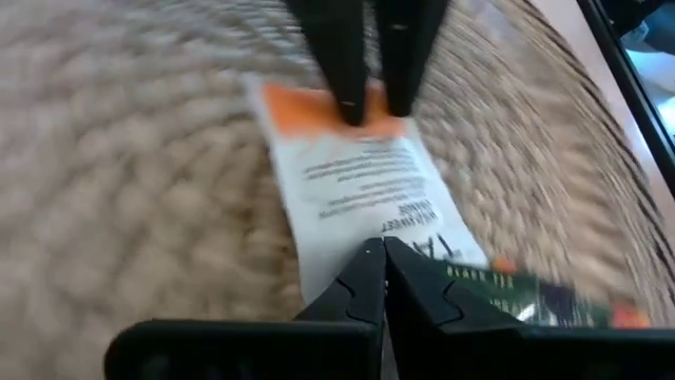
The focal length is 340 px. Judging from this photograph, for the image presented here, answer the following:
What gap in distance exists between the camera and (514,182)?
158 millimetres

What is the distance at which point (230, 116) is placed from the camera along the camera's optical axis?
0.385 ft

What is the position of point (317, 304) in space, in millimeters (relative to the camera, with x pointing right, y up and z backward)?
(-4, -21, -63)

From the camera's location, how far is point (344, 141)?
0.129 m

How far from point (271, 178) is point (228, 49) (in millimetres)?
53

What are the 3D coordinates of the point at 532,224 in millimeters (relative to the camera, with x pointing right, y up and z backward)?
(85, -14, -150)

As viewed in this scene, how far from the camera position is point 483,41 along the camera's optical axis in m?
0.188

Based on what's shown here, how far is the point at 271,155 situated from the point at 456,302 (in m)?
0.078

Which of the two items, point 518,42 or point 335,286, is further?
point 518,42

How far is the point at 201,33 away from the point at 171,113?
0.116 feet

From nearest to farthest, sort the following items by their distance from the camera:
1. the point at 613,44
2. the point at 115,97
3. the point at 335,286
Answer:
the point at 335,286 < the point at 115,97 < the point at 613,44

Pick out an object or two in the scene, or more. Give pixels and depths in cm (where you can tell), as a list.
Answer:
- dark sachet (538, 301)
- white tea sachet (359, 179): 12.3 cm

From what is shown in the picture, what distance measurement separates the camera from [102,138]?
95 mm

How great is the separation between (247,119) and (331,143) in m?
0.031

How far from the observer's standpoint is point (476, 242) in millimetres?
133

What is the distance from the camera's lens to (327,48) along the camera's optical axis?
0.386 feet

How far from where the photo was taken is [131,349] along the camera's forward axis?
3.5 centimetres

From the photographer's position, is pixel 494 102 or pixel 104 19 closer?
pixel 104 19
